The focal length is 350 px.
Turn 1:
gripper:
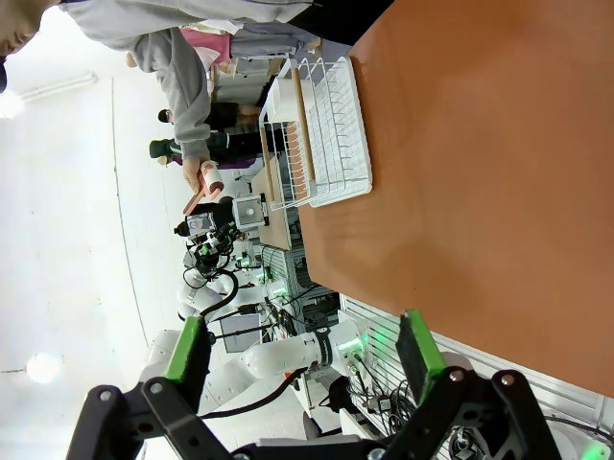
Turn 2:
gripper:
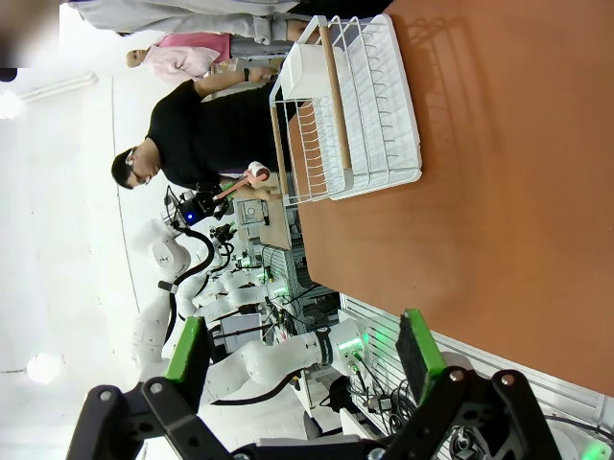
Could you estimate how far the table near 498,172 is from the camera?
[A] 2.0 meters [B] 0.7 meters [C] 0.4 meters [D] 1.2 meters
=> [C] 0.4 meters
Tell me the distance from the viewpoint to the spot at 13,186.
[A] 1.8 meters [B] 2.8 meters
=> [B] 2.8 meters
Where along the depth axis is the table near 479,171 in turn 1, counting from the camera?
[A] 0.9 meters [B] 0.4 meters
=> [B] 0.4 meters
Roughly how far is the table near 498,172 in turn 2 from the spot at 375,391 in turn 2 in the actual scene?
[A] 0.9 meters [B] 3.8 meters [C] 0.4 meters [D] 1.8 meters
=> [A] 0.9 meters
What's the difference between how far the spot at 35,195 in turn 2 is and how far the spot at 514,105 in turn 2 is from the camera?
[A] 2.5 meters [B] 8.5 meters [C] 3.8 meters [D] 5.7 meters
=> [A] 2.5 meters
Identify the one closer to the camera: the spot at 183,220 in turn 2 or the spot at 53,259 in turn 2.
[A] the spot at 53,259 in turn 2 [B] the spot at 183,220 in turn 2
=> [B] the spot at 183,220 in turn 2
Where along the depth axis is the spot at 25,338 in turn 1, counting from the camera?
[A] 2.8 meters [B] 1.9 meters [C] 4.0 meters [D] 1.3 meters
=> [A] 2.8 meters
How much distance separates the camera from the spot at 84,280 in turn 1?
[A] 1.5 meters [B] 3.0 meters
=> [B] 3.0 meters
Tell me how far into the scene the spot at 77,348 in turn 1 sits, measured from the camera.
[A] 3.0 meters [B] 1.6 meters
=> [A] 3.0 meters
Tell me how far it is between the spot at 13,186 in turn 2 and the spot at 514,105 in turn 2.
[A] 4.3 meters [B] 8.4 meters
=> [A] 4.3 meters
